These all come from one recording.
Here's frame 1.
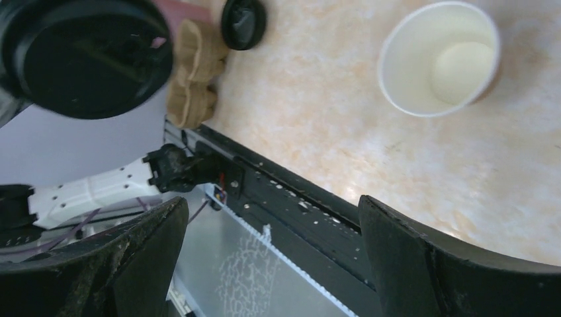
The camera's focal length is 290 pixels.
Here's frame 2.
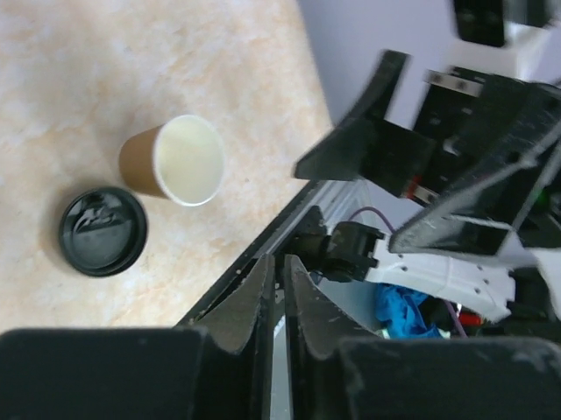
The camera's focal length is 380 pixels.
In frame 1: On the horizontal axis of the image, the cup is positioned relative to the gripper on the right.
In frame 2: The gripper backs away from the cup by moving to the right.
